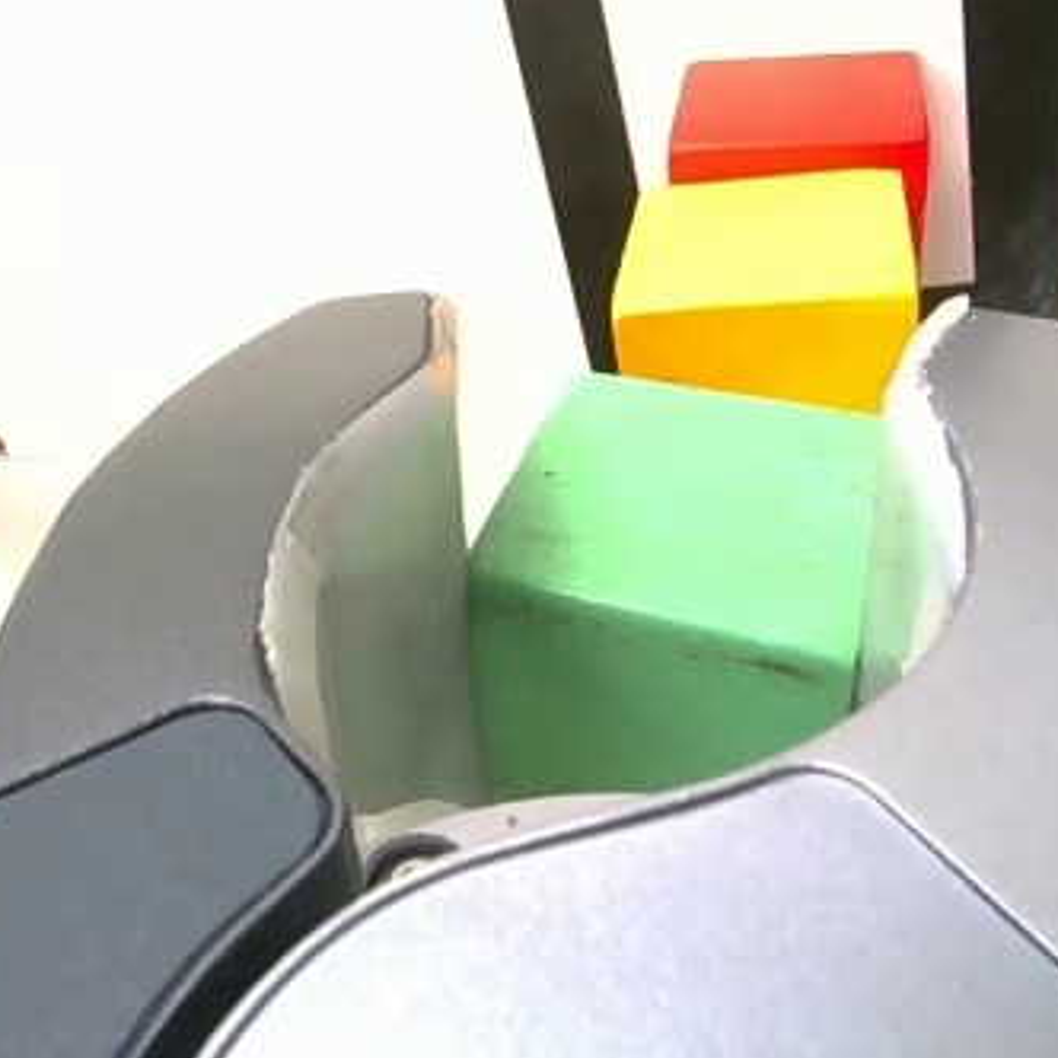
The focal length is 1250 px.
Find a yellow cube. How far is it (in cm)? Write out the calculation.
Position in the image: (769, 285)
Edges: (616, 291), (916, 291)
Span in pixels = 916 - 616 = 300 px
True span: about 4.0 cm
Depth = focal length * true span / span in pixels = 1250 * 4.0 / 300 = 16.7 cm
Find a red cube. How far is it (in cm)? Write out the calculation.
Position in the image: (820, 109)
Edges: (670, 152), (925, 152)
Span in pixels = 925 - 670 = 255 px
True span: about 3.9 cm
Depth = focal length * true span / span in pixels = 1250 * 3.9 / 255 = 19.1 cm
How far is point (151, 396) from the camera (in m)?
0.307
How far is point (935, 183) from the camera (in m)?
0.232
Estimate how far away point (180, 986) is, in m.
0.060
